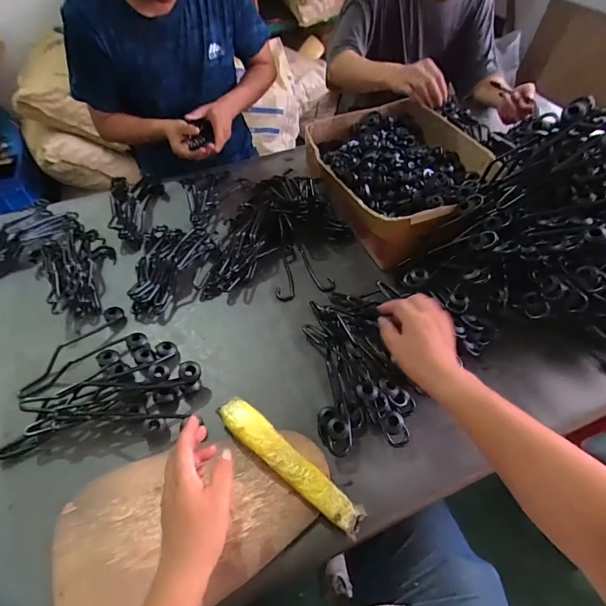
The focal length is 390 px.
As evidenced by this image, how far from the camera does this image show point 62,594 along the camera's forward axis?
0.457 meters

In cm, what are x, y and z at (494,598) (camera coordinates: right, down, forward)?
(25.8, 39.8, 52.8)

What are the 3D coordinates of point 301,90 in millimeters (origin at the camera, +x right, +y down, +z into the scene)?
(-6, -977, 1805)

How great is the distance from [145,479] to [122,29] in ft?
2.988

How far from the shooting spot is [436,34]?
3.690 ft

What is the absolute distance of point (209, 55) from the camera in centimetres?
93.1

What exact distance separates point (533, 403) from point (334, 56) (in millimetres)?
991

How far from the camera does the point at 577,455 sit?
39.4 centimetres

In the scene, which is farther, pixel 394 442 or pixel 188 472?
pixel 394 442

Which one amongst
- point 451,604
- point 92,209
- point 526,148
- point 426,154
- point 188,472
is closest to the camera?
point 188,472

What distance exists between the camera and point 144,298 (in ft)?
2.364

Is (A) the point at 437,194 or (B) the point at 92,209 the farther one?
(B) the point at 92,209

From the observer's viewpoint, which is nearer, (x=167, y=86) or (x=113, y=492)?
(x=113, y=492)

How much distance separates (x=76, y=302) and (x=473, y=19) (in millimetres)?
1245

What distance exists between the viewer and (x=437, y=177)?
0.778 meters

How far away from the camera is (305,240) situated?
0.819 metres

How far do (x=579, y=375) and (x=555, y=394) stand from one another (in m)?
0.053

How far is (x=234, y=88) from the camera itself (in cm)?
104.0

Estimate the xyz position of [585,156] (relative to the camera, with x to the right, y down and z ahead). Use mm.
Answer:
(424, -220, 589)

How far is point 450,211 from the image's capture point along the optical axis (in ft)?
2.315

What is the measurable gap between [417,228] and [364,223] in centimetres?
9.9

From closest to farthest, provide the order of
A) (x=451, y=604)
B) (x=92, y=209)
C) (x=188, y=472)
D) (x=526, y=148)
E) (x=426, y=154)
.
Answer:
(x=188, y=472) < (x=451, y=604) < (x=526, y=148) < (x=426, y=154) < (x=92, y=209)

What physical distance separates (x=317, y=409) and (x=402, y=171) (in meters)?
0.489
